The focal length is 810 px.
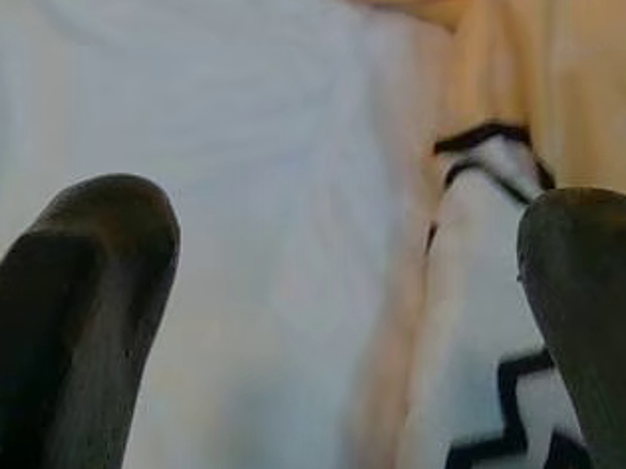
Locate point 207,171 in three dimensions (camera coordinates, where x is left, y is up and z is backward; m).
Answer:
(0.032, 0.019, -0.249)

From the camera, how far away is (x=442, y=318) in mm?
229

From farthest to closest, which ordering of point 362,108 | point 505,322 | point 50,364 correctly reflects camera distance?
point 362,108, point 505,322, point 50,364

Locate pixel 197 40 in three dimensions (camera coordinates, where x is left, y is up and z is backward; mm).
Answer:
(39, 66, -270)

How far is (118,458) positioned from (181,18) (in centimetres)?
20.9

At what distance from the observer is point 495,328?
226mm

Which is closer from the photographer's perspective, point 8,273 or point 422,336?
point 8,273

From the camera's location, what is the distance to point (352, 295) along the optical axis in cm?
23.7

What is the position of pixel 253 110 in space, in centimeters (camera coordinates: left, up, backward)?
(1.9, 4.0, -26.0)

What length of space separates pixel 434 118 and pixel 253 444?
0.11 m

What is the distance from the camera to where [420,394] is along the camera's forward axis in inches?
8.60

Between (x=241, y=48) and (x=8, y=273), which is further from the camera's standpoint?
(x=241, y=48)

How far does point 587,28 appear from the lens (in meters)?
0.26

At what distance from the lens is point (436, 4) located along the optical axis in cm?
27.7

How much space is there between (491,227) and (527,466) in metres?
0.07

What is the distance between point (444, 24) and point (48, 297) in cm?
23.2

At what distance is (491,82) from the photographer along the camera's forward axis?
261mm

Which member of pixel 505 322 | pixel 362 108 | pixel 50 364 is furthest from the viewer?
pixel 362 108

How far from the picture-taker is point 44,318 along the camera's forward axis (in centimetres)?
6.9

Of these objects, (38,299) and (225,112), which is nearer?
(38,299)

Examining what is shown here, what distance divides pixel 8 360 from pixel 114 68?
21.1cm

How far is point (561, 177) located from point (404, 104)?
5.4cm

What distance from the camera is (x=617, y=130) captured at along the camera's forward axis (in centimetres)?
25.4
